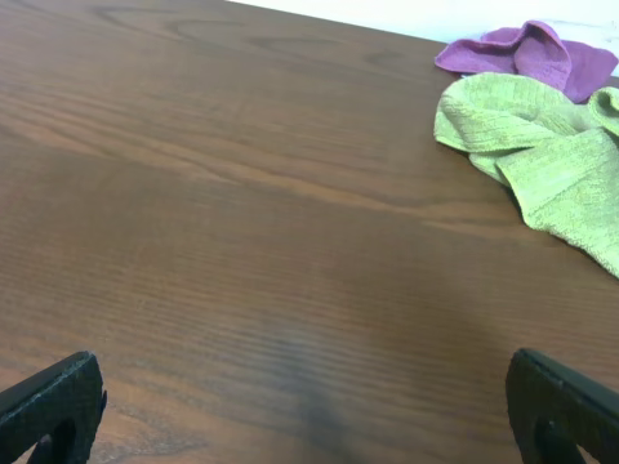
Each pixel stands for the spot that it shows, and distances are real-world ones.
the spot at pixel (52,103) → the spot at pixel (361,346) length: 333 mm
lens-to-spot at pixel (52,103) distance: 358 mm
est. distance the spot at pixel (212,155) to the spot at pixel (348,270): 149 mm
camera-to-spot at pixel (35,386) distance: 75 mm
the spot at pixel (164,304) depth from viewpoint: 245 mm
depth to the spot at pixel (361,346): 246 mm
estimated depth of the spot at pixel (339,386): 228 mm
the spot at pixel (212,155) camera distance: 340 mm
